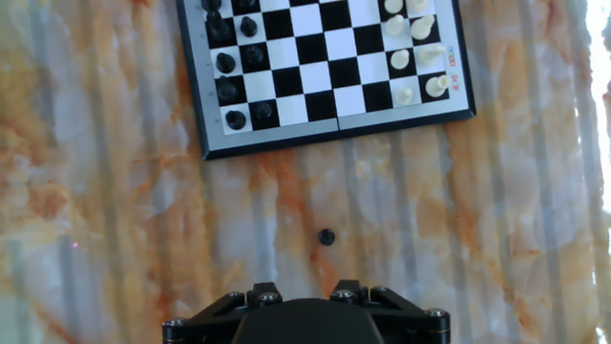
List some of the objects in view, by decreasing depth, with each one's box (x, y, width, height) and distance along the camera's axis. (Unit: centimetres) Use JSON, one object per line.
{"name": "chessboard", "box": [178, 0, 297, 160], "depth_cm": 33.8}
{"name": "white chess piece", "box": [386, 14, 18, 22], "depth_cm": 33.3}
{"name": "white chess piece", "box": [411, 14, 24, 26], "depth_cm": 33.2}
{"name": "white chess piece", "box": [416, 44, 30, 23], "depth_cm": 33.2}
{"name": "black chess piece", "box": [218, 76, 20, 26], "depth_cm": 33.2}
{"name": "white chess piece", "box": [426, 75, 25, 22], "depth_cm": 33.2}
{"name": "white chess piece", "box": [390, 50, 21, 20], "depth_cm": 33.2}
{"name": "black chess piece", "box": [206, 11, 25, 30], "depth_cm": 33.0}
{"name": "black chess piece", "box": [254, 102, 18, 17], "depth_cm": 32.8}
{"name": "black chess piece", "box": [241, 16, 17, 21], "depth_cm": 32.8}
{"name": "black chess piece", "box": [225, 111, 21, 19], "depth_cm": 32.8}
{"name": "white chess piece", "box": [394, 88, 19, 17], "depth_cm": 32.6}
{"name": "black chess piece", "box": [216, 53, 20, 21], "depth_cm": 32.5}
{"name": "black chess piece", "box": [245, 45, 18, 20], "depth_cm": 32.4}

